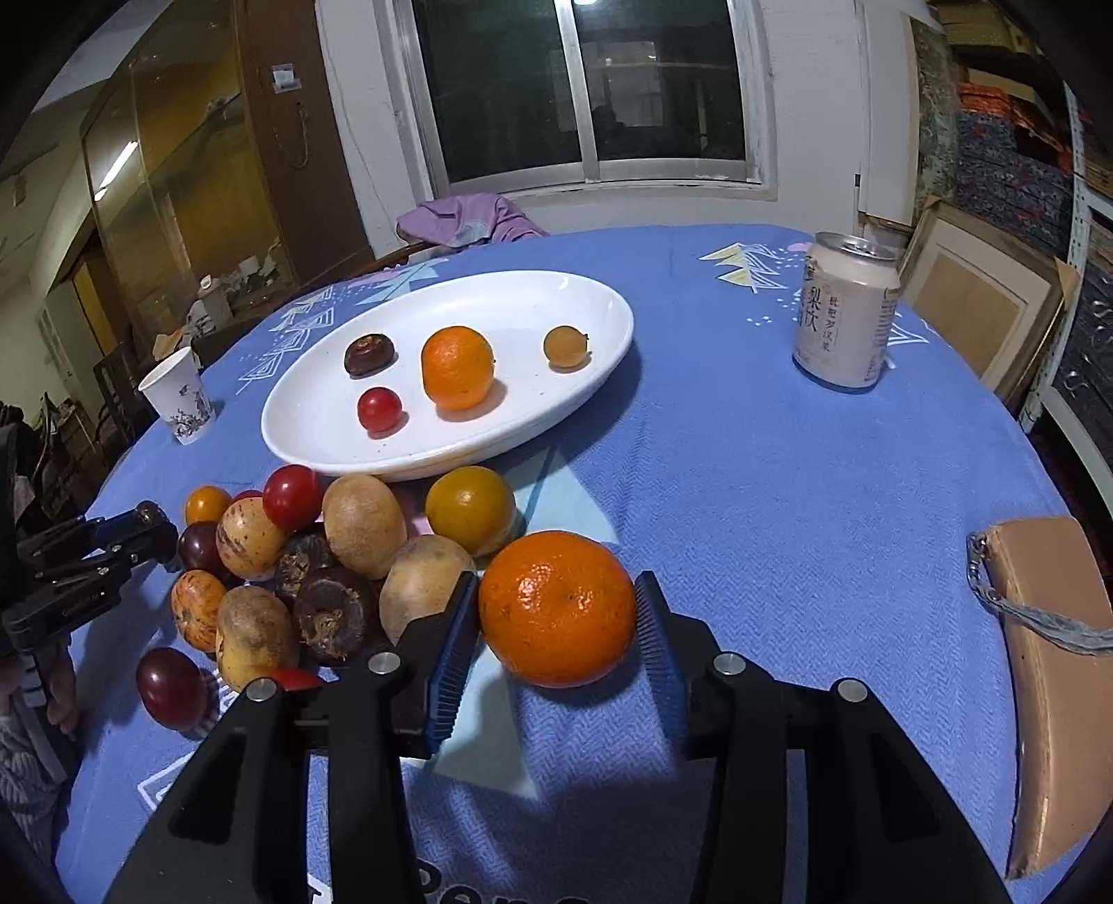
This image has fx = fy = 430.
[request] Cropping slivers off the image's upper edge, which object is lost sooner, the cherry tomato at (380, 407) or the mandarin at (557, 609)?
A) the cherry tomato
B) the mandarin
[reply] A)
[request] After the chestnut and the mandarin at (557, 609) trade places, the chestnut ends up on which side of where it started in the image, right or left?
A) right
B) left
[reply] A)
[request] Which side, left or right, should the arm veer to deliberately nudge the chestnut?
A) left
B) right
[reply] A)
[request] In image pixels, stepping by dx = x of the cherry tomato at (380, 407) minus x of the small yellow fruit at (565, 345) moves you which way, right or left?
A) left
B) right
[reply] A)
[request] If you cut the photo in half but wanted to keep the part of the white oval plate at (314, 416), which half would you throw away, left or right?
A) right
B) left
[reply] A)
